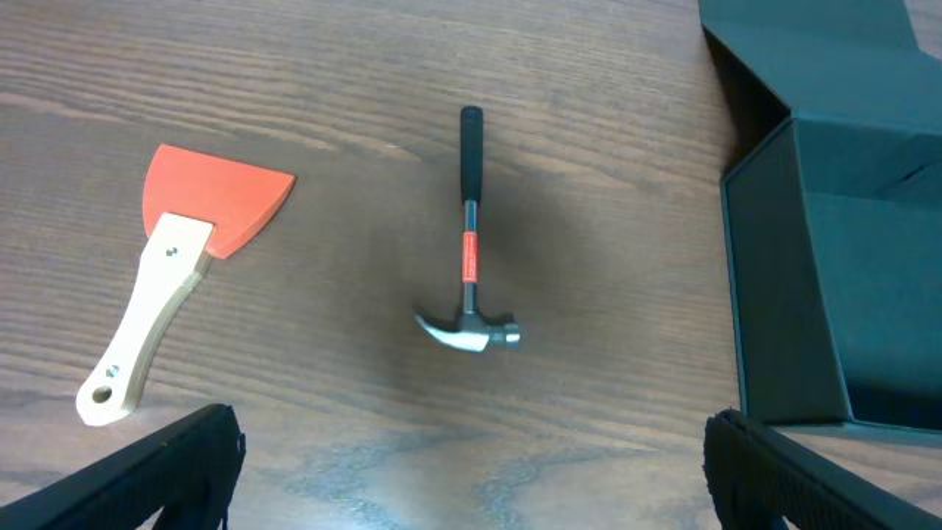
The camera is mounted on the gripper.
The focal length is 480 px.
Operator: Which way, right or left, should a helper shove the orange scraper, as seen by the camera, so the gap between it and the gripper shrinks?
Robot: Right
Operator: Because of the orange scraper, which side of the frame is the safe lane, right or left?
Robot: Right
